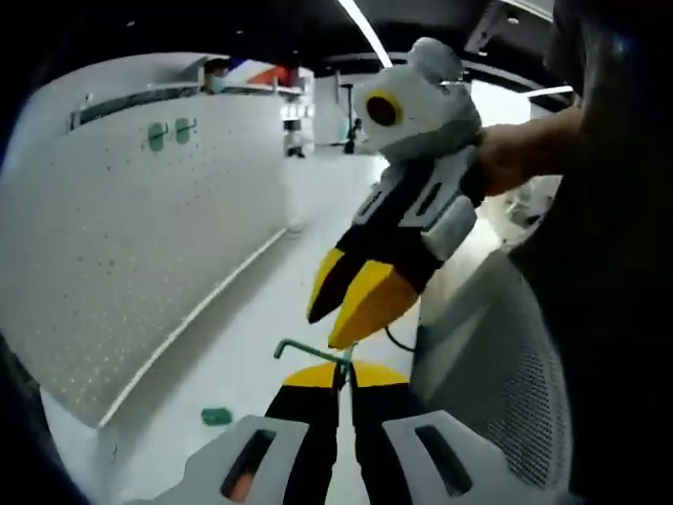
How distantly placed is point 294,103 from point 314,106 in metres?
1.007

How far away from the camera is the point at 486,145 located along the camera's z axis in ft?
0.347

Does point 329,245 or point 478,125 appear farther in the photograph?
point 329,245

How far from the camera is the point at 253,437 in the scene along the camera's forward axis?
4.5 cm

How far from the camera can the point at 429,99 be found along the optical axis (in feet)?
0.296

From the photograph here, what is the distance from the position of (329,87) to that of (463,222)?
225.92 inches

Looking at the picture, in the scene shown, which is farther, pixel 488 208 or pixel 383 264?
pixel 488 208

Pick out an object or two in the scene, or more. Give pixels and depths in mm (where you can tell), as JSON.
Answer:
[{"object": "white table", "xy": [263, 347], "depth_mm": 307}, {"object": "green hook", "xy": [310, 350]}]

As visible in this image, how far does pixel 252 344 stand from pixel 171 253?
20.0 centimetres

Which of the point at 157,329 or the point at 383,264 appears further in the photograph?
the point at 157,329

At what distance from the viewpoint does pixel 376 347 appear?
307 millimetres

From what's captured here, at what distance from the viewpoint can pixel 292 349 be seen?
0.307 meters

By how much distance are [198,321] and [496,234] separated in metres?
2.883

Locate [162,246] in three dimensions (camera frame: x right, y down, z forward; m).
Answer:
(-0.278, -0.017, 0.271)

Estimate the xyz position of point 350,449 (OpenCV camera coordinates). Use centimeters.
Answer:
(1.3, 21.7, 18.2)

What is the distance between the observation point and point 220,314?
361 millimetres

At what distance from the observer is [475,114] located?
9.4 centimetres

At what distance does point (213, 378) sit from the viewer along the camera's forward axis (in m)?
0.253
